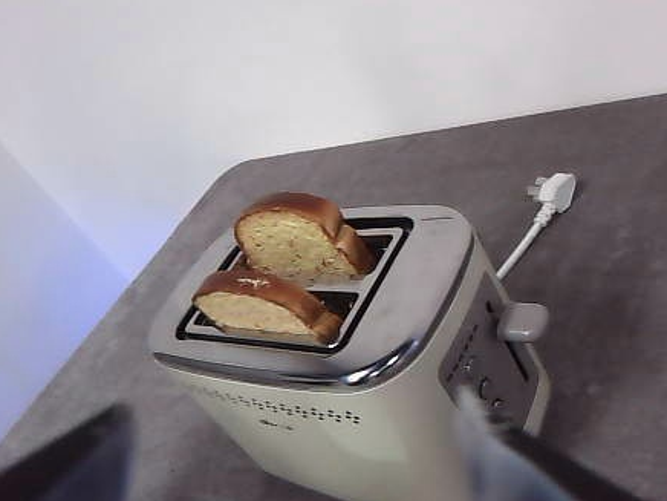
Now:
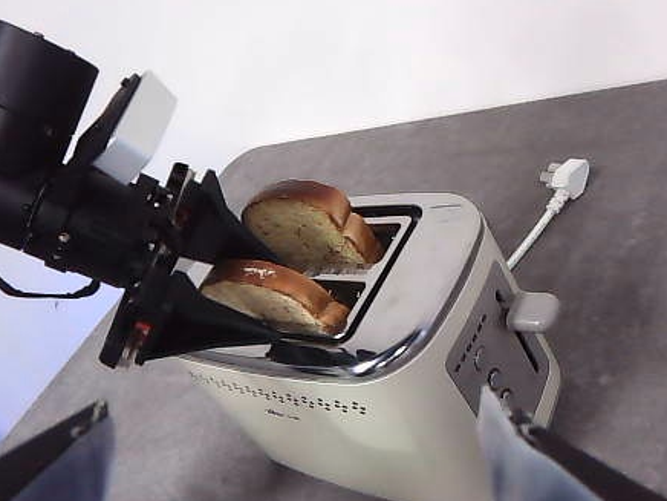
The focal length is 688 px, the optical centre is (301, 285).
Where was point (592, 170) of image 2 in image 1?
[579, 184]
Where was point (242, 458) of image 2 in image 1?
[234, 470]
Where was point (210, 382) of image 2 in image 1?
[202, 393]
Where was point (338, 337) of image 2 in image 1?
[332, 347]
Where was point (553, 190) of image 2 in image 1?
[540, 204]
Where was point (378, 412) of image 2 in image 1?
[371, 422]
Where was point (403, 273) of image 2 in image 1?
[395, 284]
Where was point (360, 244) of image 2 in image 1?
[352, 255]
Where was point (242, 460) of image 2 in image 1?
[234, 472]
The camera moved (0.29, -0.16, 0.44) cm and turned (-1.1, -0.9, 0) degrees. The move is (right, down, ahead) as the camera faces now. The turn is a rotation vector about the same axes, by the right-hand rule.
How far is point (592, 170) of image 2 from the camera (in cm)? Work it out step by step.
Match in image 1: (579, 184)
Lens distortion: small
With the camera's turn undone = (579, 184) rotated by (1.1, 0.9, 0) degrees = (593, 170)
Parallax in x = 593 - 592 = 1 px, too small to triangulate
Estimated depth ≈ 68.9 cm
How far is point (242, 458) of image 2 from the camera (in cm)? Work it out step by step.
Match in image 1: (234, 470)
Lens distortion: small
With the camera's turn undone = (234, 470) rotated by (1.1, 0.9, 0) degrees = (245, 456)
Parallax in x = 245 - 242 = 3 px, too small to triangulate
Estimated depth ≈ 64.9 cm
